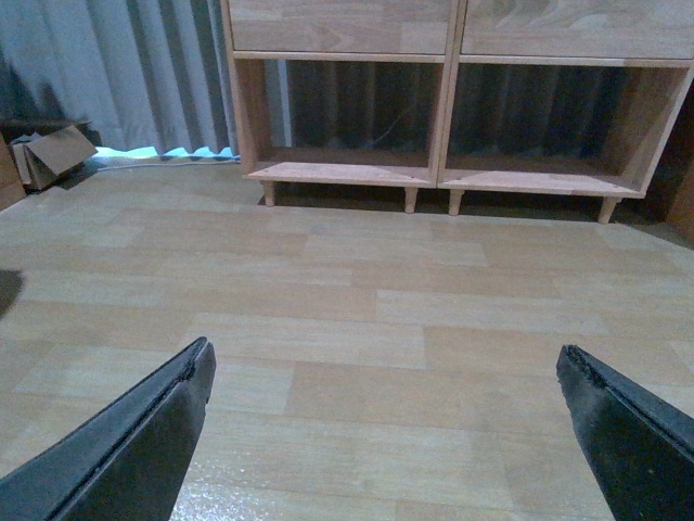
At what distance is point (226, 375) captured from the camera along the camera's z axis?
777 mm

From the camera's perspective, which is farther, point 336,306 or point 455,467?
point 336,306

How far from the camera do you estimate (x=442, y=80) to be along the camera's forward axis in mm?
1146

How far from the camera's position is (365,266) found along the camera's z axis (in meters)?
1.08

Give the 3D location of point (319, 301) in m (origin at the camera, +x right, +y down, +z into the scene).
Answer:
(-0.060, 0.077, 0.964)

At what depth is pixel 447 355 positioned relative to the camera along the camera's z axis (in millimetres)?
829

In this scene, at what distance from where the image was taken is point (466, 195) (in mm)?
1463

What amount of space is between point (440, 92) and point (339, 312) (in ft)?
2.20

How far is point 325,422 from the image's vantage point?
2.287ft

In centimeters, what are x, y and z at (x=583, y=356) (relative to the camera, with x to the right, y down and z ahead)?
(5.2, 2.0, 9.4)

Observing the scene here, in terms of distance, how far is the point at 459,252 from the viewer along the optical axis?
114.3 centimetres

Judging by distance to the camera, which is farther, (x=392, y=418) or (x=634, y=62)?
(x=634, y=62)

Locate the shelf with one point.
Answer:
(449, 175)

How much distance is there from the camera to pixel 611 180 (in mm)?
1351

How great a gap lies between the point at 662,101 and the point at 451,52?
62.0cm

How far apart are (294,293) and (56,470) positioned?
92.7 centimetres

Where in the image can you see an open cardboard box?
(49, 152)

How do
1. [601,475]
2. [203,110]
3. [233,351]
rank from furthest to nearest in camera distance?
1. [203,110]
2. [233,351]
3. [601,475]

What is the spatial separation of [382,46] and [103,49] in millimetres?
1105
